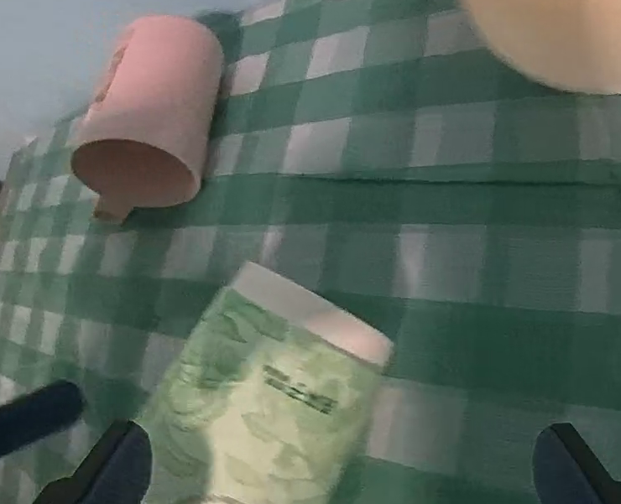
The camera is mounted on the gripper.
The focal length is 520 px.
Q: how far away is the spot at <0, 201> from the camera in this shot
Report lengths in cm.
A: 51.3 cm
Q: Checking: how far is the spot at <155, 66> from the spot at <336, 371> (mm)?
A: 194 mm
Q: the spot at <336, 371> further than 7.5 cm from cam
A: Yes
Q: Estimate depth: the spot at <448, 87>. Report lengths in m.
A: 0.216 m
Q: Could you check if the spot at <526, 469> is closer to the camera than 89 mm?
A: No
